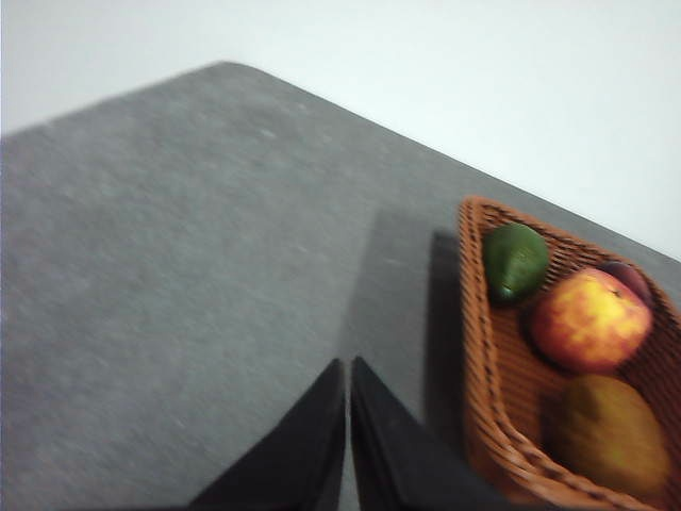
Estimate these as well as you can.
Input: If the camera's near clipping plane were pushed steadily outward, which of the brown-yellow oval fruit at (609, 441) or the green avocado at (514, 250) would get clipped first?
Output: The brown-yellow oval fruit.
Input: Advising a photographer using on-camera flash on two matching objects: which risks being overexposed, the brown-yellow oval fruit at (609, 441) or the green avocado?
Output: The brown-yellow oval fruit.
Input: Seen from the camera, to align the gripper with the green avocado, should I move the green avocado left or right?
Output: Left.
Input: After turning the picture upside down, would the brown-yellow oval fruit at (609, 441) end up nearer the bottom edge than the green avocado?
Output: No.
